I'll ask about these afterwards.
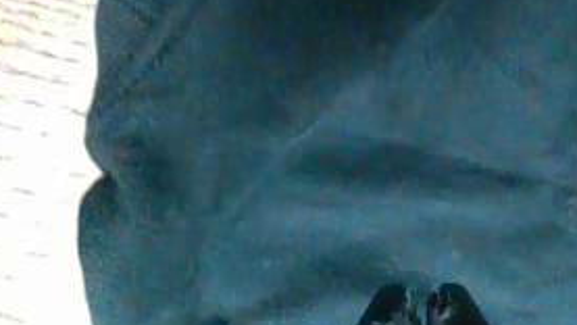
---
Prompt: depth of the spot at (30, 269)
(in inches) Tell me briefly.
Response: Roughly 6.6 inches from the viewpoint.

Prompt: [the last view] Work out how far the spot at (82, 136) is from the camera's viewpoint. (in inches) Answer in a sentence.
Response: Its depth is about 6.1 inches.

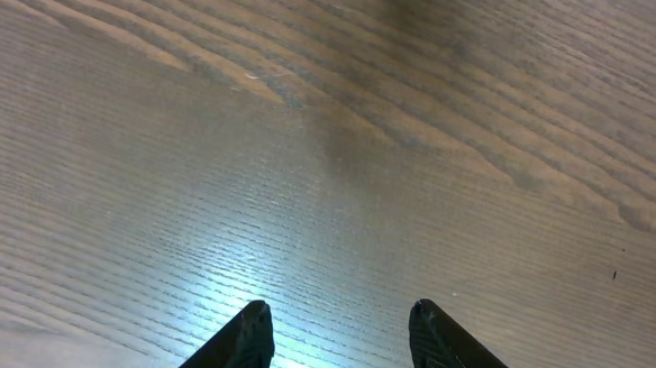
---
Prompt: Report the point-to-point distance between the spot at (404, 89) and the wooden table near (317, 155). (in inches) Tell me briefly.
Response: Roughly 2.8 inches.

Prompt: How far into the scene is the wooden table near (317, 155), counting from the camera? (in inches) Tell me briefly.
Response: 9.2 inches, roughly.

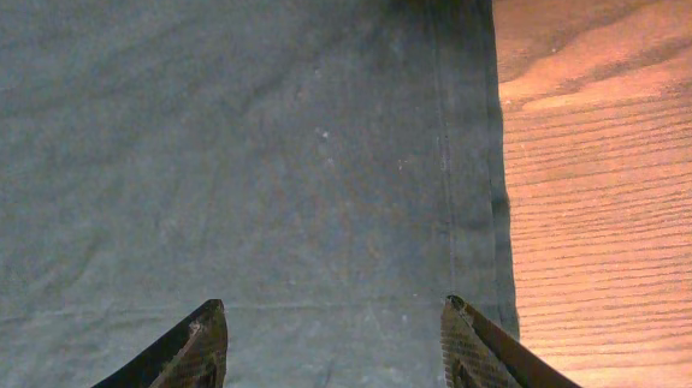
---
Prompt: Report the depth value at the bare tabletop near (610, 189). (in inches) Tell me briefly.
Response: 7.9 inches, roughly.

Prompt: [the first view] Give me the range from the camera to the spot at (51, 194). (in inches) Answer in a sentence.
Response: The camera is 6.3 inches from the spot at (51, 194).

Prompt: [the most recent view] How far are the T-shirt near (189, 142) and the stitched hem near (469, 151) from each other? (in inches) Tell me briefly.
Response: Looks like 5.9 inches.

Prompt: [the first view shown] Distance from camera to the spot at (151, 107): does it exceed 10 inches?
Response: no

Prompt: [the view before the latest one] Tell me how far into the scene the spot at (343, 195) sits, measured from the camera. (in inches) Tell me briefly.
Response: Approximately 9.3 inches.

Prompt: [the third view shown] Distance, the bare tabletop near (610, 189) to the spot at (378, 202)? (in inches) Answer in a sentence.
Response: The distance is about 4.6 inches.

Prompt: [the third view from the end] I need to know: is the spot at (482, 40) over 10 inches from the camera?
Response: no

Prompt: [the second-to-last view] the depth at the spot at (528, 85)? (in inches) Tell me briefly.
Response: Depth: 9.3 inches.

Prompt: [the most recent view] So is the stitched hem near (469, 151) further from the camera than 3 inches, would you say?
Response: yes

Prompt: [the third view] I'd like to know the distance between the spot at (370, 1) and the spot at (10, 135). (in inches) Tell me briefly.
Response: 8.7 inches

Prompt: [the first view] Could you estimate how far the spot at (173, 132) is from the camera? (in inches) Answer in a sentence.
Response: The camera is 5.9 inches from the spot at (173, 132).

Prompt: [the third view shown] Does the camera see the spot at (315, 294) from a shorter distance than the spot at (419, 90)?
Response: no

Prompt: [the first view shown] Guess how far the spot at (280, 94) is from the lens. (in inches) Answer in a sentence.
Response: It's 5.7 inches away.

